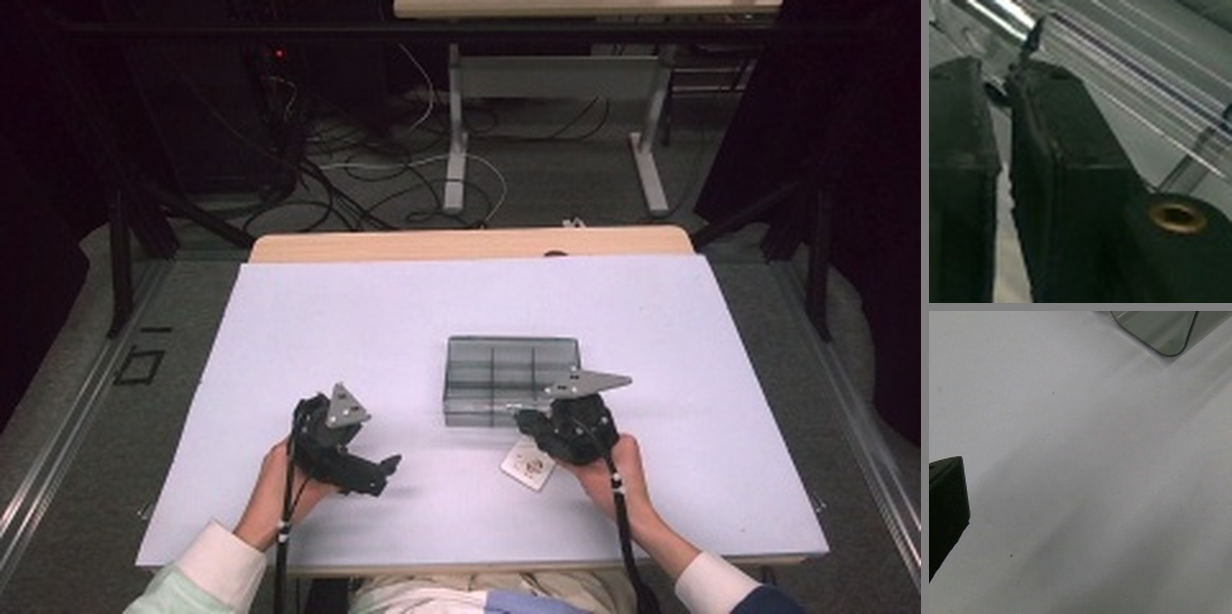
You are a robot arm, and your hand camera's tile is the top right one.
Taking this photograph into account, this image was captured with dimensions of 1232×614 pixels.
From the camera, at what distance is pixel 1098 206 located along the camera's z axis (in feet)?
0.254

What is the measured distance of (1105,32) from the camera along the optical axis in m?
0.171

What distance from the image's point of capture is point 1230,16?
0.169m

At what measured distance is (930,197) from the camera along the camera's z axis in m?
0.074

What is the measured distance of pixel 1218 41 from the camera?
0.173 meters

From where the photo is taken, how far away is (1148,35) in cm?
17.2

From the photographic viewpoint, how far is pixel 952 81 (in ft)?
0.307

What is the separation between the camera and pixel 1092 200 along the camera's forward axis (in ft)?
0.253

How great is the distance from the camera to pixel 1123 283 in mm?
75
